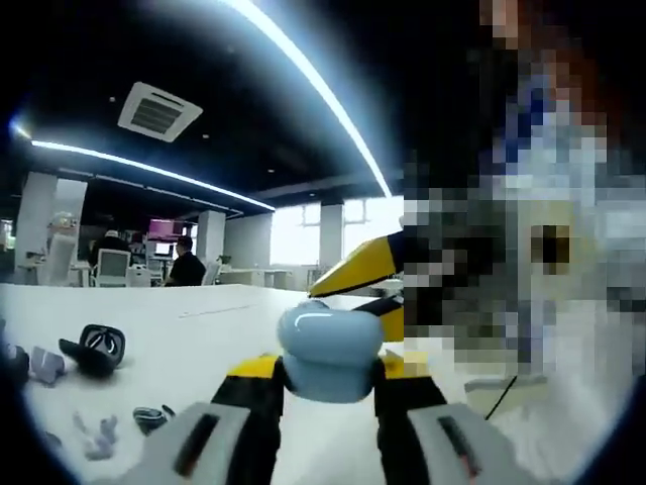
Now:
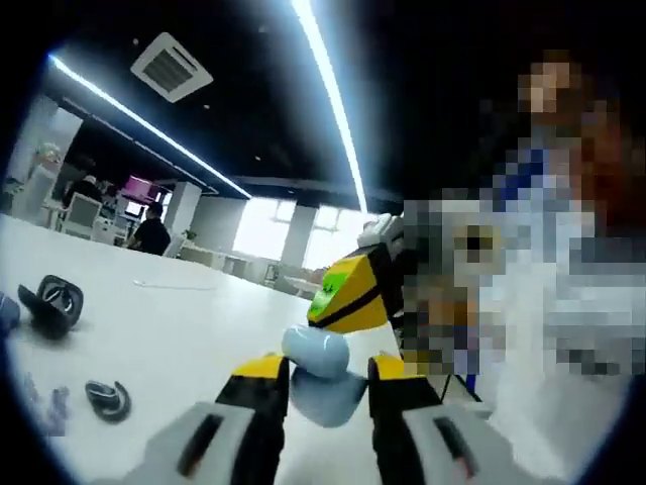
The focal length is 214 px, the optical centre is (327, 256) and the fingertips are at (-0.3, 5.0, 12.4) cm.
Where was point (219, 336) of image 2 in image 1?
[264, 348]
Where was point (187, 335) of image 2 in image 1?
[231, 353]
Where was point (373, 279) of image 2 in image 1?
[391, 263]
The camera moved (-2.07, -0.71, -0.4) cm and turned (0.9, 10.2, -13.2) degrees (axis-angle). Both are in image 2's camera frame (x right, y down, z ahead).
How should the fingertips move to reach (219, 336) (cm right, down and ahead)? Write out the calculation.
Same point in image 1: (264, 348)
Lens distortion: too large to triangulate
Estimated depth ≈ 29.2 cm
Right of the camera ≈ -17.3 cm
Down from the camera ≈ 12.9 cm
Offset = (right, down, depth) - fingertips = (-17.3, 12.9, 29.2) - (-0.3, 5.0, 12.4) = (-17.0, 7.9, 16.8) cm
Between the fingers? no
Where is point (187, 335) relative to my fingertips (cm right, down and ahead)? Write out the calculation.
Same point in image 1: (231, 353)
Lens distortion: too large to triangulate
Estimated depth ≈ 24.8 cm
Right of the camera ≈ -20.6 cm
Down from the camera ≈ 11.7 cm
Offset = (right, down, depth) - fingertips = (-20.6, 11.7, 24.8) - (-0.3, 5.0, 12.4) = (-20.3, 6.7, 12.4) cm
Between the fingers? no
